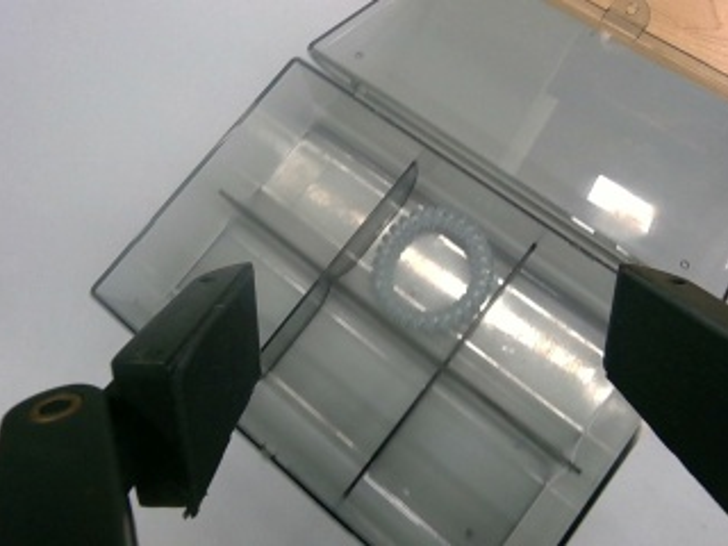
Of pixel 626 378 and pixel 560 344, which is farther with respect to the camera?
pixel 560 344

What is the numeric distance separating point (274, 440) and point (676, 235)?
0.628 feet

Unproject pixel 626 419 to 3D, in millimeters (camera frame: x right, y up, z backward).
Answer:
(105, -59, -192)

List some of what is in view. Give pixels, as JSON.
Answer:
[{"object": "clear coiled ring", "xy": [433, 267]}]

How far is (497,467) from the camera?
0.194m

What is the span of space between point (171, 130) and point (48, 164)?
0.065m

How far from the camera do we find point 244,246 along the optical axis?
229 mm

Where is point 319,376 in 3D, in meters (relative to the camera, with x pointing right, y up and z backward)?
(-0.019, -0.044, -0.211)

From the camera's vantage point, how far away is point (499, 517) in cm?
19.0

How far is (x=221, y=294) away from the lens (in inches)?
3.38

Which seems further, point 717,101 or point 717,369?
point 717,101

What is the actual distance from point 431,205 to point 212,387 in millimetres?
159

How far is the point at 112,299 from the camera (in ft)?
0.636

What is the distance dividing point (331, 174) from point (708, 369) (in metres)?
0.182

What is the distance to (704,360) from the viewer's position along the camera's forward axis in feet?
0.237

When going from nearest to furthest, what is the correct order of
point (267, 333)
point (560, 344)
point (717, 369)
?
point (717, 369) < point (560, 344) < point (267, 333)

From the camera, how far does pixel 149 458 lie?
70 mm

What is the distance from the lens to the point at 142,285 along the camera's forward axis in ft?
0.686
